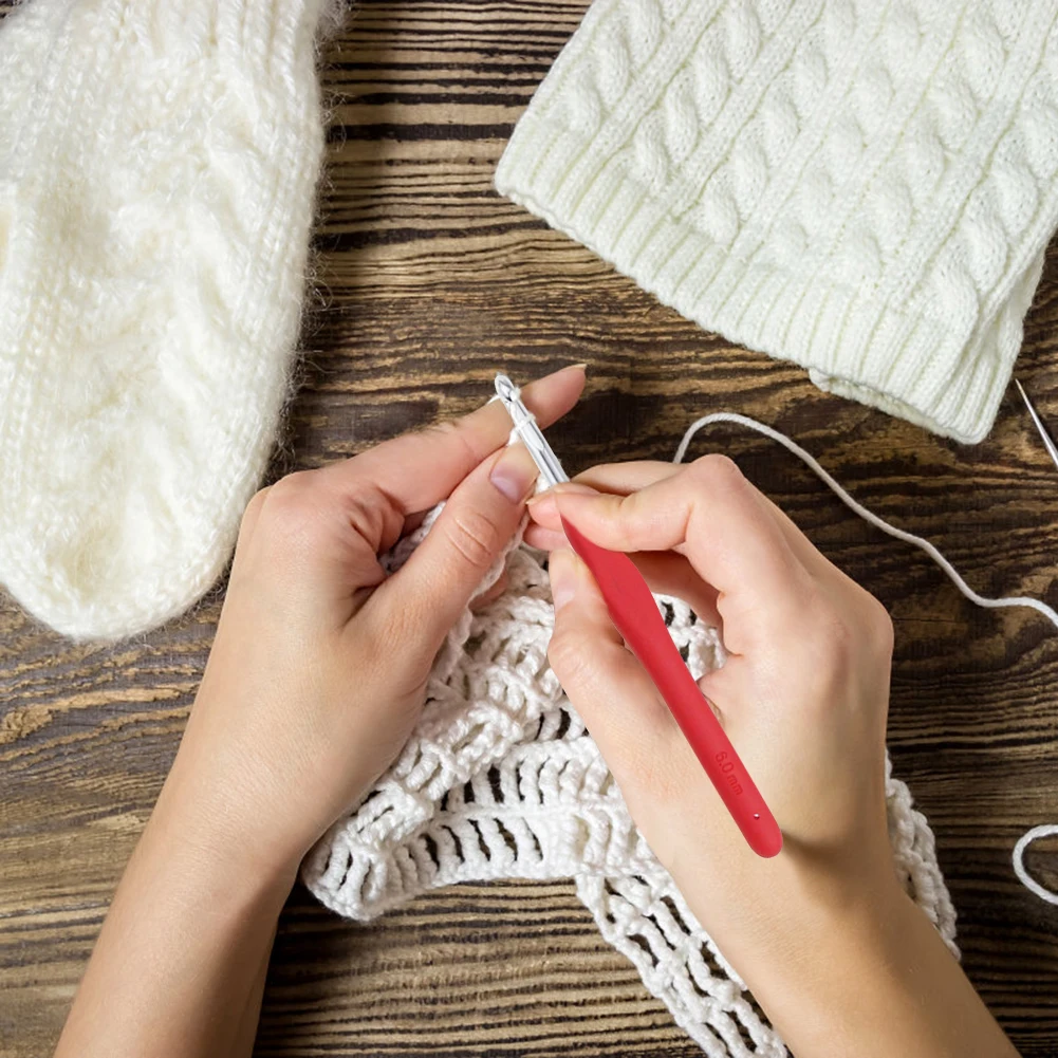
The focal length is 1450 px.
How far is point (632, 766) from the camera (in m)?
0.388
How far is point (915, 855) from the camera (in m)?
0.451
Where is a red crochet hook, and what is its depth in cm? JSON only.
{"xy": [657, 650], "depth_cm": 38.2}
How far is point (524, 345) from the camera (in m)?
0.490
